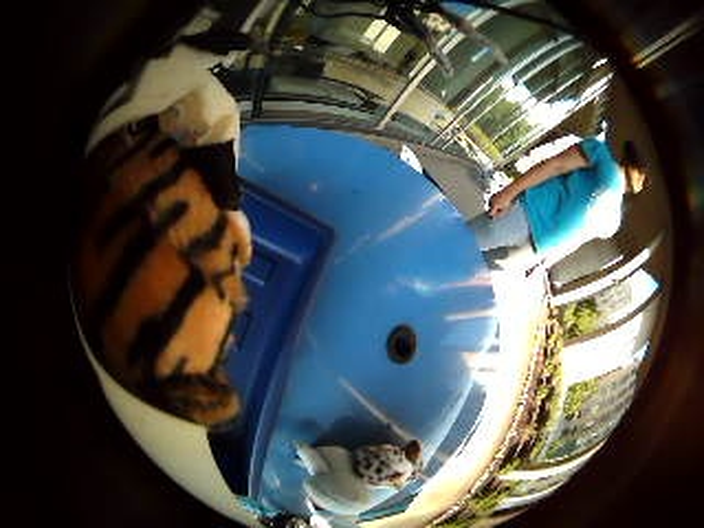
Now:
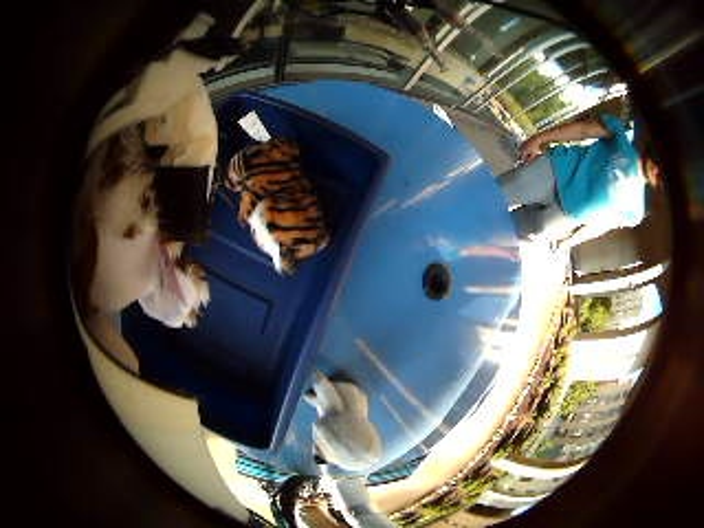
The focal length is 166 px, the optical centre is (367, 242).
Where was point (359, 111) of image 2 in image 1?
[321, 162]
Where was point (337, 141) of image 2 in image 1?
[283, 214]
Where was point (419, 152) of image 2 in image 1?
[382, 204]
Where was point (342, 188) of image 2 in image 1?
[295, 256]
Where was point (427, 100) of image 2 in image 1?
[399, 139]
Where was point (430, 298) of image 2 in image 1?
[397, 362]
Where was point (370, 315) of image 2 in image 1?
[332, 386]
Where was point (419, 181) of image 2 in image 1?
[381, 237]
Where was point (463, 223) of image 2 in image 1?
[430, 274]
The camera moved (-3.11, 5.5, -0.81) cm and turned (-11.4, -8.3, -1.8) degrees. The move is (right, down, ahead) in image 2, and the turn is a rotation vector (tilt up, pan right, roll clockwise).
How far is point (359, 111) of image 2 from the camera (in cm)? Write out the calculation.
Match in image 1: (321, 162)
Lens distortion: too large to triangulate
Depth ~ 31.2 cm
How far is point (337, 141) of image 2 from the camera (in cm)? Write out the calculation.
Match in image 1: (283, 214)
Lens distortion: too large to triangulate
Depth ~ 18.2 cm
